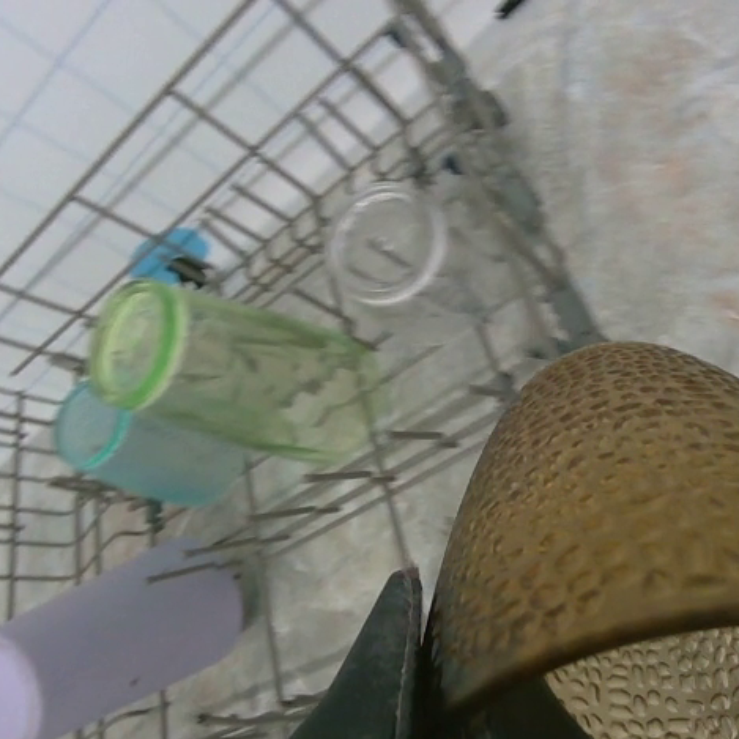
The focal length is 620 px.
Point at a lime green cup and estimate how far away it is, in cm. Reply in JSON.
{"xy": [278, 385], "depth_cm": 30.9}
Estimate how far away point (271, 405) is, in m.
0.31
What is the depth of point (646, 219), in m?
0.35
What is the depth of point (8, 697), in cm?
29.1
